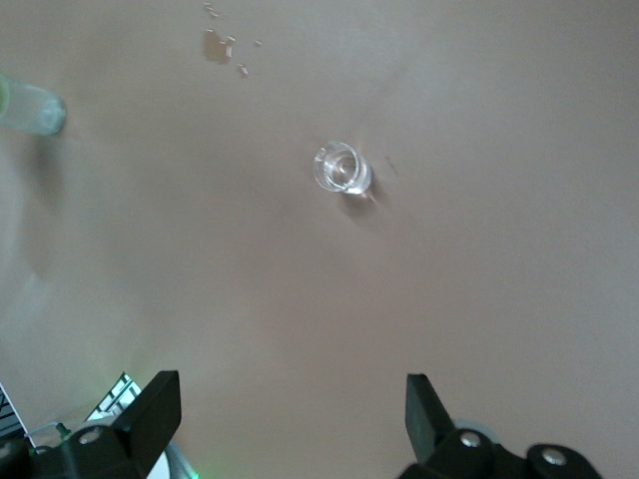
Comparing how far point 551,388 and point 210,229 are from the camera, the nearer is point 551,388.
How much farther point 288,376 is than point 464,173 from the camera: 8.1 cm.
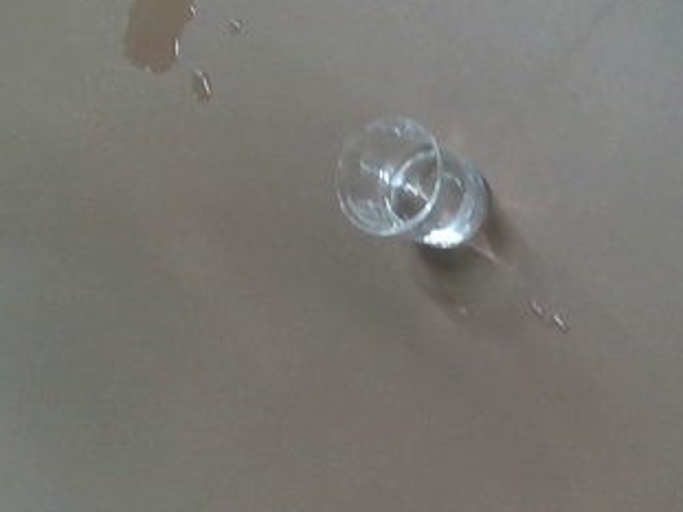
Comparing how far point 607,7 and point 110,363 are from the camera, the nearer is point 607,7.
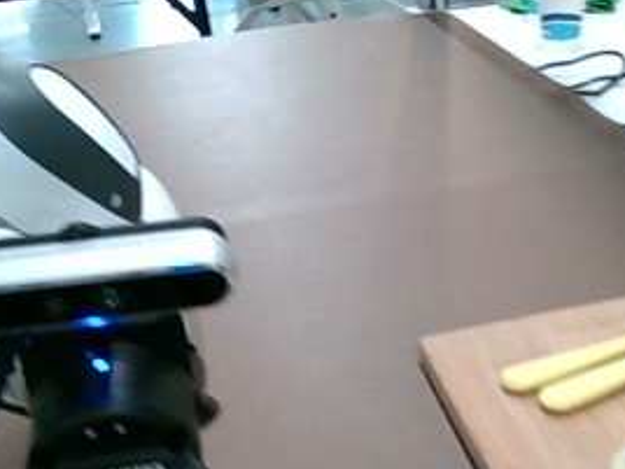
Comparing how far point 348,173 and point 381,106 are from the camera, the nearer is point 348,173.
